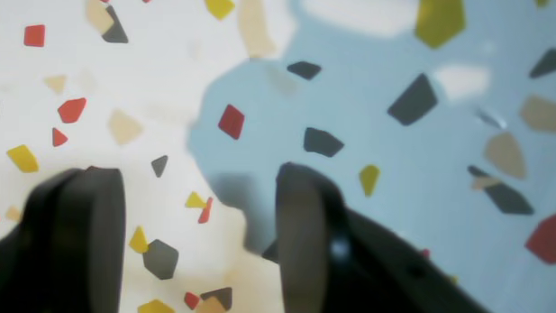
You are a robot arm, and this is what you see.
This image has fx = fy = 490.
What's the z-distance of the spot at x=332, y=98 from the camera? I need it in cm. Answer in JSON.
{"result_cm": 13.1}
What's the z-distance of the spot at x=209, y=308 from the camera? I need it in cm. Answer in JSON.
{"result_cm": 15.6}
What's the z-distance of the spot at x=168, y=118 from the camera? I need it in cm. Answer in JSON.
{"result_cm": 14.4}
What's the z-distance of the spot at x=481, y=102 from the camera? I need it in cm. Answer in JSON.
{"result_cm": 12.1}
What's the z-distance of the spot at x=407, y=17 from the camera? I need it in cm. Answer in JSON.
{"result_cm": 12.2}
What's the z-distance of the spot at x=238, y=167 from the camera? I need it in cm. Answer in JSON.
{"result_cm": 14.3}
